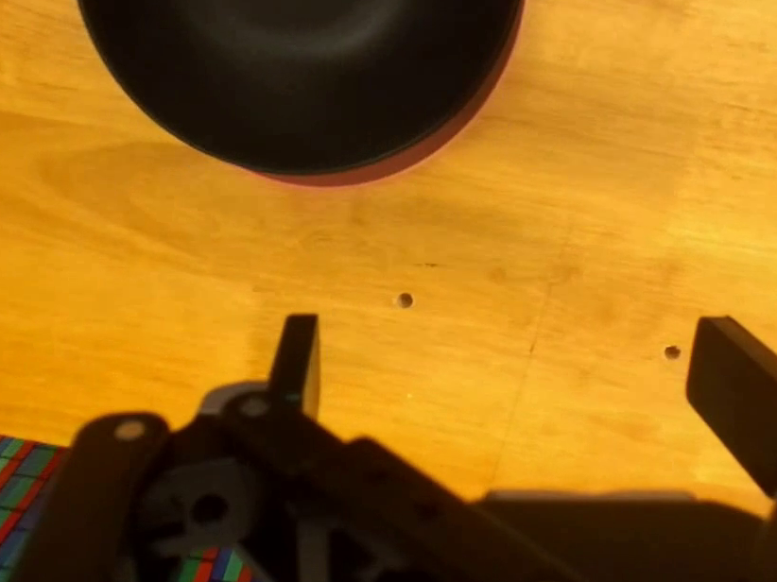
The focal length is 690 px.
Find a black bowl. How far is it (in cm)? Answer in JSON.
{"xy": [306, 40], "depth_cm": 34.9}
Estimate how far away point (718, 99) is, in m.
0.350
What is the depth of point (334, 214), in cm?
38.9
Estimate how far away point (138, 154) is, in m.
0.382
